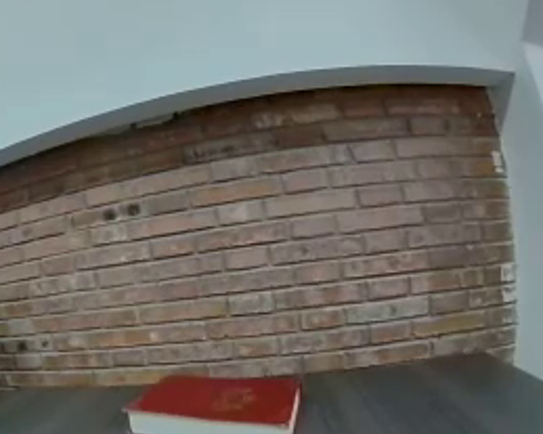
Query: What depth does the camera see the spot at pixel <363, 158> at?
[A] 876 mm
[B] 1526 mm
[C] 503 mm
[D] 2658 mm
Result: A
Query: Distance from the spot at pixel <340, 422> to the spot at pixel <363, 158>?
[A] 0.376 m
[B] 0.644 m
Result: B
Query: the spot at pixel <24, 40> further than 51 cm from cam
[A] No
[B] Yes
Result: B
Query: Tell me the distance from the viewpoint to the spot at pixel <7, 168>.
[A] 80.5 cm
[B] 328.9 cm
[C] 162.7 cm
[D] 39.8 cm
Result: A
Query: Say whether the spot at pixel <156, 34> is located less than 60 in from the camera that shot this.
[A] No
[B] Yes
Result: B
